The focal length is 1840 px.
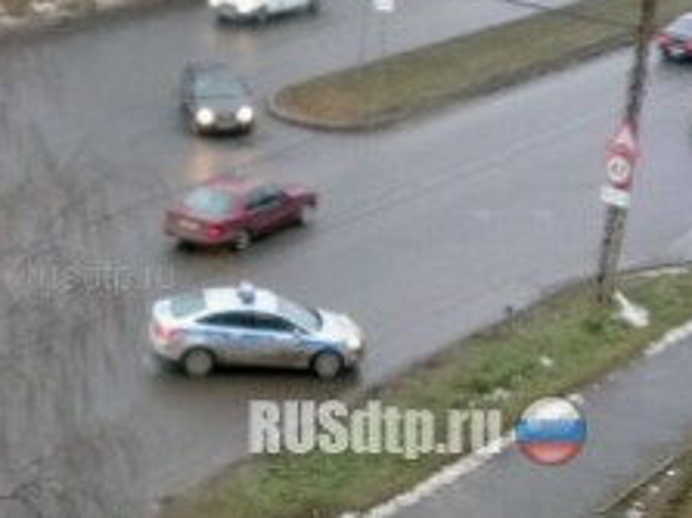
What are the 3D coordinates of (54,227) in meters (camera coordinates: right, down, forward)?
(-2.54, -0.27, 15.90)

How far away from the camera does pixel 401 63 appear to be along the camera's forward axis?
42486 mm

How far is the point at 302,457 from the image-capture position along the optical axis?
23.2m

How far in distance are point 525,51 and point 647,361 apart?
730 inches

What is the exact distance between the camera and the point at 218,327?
82.9ft

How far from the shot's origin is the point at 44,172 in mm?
15668

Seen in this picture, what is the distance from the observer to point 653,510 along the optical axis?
22.4 meters

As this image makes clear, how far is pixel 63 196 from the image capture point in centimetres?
1570

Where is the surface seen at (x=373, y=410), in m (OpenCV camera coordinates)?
(0.36, 2.03, 24.60)

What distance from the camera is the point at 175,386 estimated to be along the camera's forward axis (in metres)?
25.1

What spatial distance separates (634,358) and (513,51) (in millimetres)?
18346

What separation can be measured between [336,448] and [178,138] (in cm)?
1389

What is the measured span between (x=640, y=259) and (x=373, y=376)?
7.77 metres

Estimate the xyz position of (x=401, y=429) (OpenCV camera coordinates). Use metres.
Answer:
(0.72, 2.22, 24.07)

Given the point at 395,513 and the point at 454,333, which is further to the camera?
the point at 454,333

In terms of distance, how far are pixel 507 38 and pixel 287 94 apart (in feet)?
26.4

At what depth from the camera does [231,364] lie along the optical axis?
25.5 m

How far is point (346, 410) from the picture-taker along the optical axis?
24606 mm

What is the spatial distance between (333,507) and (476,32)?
84.8ft
